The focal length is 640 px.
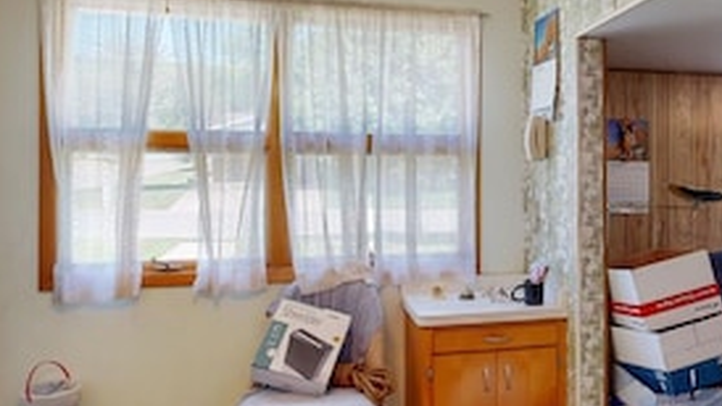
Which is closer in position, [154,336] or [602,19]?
[602,19]

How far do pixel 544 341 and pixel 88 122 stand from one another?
2.23 m

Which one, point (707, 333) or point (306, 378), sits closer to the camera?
point (707, 333)

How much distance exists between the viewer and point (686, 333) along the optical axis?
2.27 meters

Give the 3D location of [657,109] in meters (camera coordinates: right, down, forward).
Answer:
(1.62, -0.51, 3.19)

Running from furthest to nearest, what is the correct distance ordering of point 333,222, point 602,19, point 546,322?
point 333,222 → point 546,322 → point 602,19

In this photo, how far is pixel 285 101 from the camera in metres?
3.18

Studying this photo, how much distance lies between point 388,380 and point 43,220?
1.69 meters

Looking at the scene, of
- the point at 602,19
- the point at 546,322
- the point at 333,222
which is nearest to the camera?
the point at 602,19

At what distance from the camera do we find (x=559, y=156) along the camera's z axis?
2.72m

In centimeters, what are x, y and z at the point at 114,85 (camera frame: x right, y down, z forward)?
(-103, -54, 319)

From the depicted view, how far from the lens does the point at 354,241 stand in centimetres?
320

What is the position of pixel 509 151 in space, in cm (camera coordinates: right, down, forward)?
(80, -27, 325)

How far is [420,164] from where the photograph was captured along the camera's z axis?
321 centimetres

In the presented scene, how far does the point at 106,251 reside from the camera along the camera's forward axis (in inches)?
128

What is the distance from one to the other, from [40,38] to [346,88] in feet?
4.30

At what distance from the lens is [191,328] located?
329 centimetres

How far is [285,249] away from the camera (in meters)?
3.30

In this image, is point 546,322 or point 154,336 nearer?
point 546,322

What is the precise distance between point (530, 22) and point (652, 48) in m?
0.68

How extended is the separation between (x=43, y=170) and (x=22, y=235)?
30cm

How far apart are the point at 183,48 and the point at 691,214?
270cm

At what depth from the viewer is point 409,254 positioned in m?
3.21
